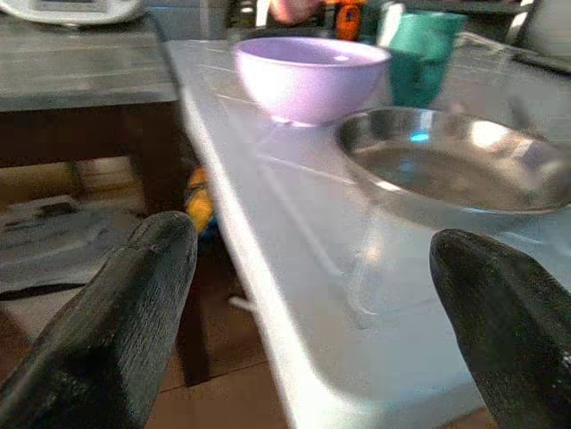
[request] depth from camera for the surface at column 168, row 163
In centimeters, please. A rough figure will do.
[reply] The depth is 49 cm.
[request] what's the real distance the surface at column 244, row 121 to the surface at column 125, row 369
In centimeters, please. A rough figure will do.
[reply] I get 31 cm.
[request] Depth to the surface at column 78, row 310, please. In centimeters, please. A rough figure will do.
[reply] Close to 6 cm.
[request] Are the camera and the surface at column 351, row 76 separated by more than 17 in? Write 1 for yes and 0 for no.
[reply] 0
